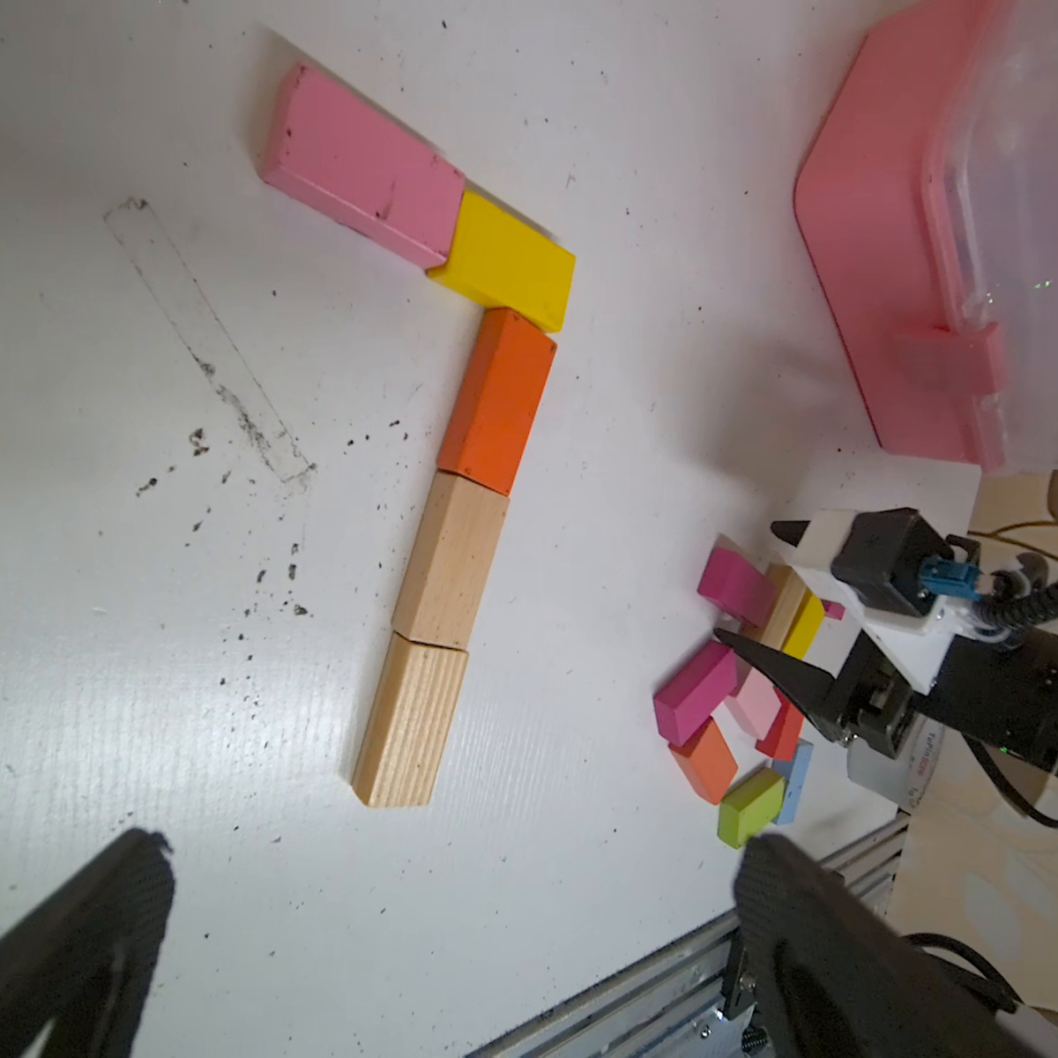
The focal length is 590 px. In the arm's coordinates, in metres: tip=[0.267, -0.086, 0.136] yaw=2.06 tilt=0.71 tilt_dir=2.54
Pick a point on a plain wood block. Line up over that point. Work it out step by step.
Plain wood block: pixel (463, 519)
Going straight down, the gripper lands at: (229, 640)
Error right in the image ≈ 0.083 m
Error up in the image ≈ 0.032 m
Image right, in the arm's axes = (cos(yaw), sin(yaw)) = (cos(2.06), sin(2.06)) = (-0.470, 0.883)
Image up, in the arm's axes = (-sin(yaw), cos(yaw)) = (-0.883, -0.470)
Move = error right × image right + error up × image up = 0.083 × (-0.470, 0.883) + 0.032 × (-0.883, -0.470) = (-0.067, 0.058) m
Goal = tip + move = (0.267, -0.086) + (-0.067, 0.058) = (0.200, -0.028) m
Length of the move = √((-0.067)² + 0.058²) = 0.089 m
Lined up to begin with (within 0.02 m)? 0.089 ≥ 0.02, so no
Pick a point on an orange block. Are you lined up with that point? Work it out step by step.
Orange block: pixel (510, 365)
Going straight down, the gripper lands at: (229, 640)
Error right in the image ≈ 0.102 m
Error up in the image ≈ 0.085 m
Image right, in the arm's axes = (cos(yaw), sin(yaw)) = (cos(2.06), sin(2.06)) = (-0.470, 0.883)
Image up, in the arm's axes = (-sin(yaw), cos(yaw)) = (-0.883, -0.470)
Move = error right × image right + error up × image up = 0.102 × (-0.470, 0.883) + 0.085 × (-0.883, -0.470) = (-0.123, 0.050) m
Goal = tip + move = (0.267, -0.086) + (-0.123, 0.050) = (0.144, -0.036) m
Length of the move = √((-0.123)² + 0.050²) = 0.133 m
Lined up (within 0.02 m)? 0.133 ≥ 0.02, so no
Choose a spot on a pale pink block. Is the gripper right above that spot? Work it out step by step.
Pale pink block: pixel (346, 160)
Going straight down, the gripper lands at: (229, 640)
Error right in the image ≈ 0.035 m
Error up in the image ≈ 0.136 m
Image right, in the arm's axes = (cos(yaw), sin(yaw)) = (cos(2.06), sin(2.06)) = (-0.470, 0.883)
Image up, in the arm's axes = (-sin(yaw), cos(yaw)) = (-0.883, -0.470)
Move = error right × image right + error up × image up = 0.035 × (-0.470, 0.883) + 0.136 × (-0.883, -0.470) = (-0.137, -0.033) m
Goal = tip + move = (0.267, -0.086) + (-0.137, -0.033) = (0.130, -0.119) m
Length of the move = √((-0.137)² + (-0.033)²) = 0.141 m
Lined up (within 0.02 m)? 0.141 ≥ 0.02, so no
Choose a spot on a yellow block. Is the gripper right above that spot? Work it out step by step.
Yellow block: pixel (503, 266)
Going straight down, the gripper lands at: (229, 640)
Error right in the image ≈ 0.097 m
Error up in the image ≈ 0.117 m
Image right, in the arm's axes = (cos(yaw), sin(yaw)) = (cos(2.06), sin(2.06)) = (-0.470, 0.883)
Image up, in the arm's axes = (-sin(yaw), cos(yaw)) = (-0.883, -0.470)
Move = error right × image right + error up × image up = 0.097 × (-0.470, 0.883) + 0.117 × (-0.883, -0.470) = (-0.149, 0.031) m
Goal = tip + move = (0.267, -0.086) + (-0.149, 0.031) = (0.118, -0.055) m
Length of the move = √((-0.149)² + 0.031²) = 0.152 m
Lined up (within 0.02 m)? 0.152 ≥ 0.02, so no
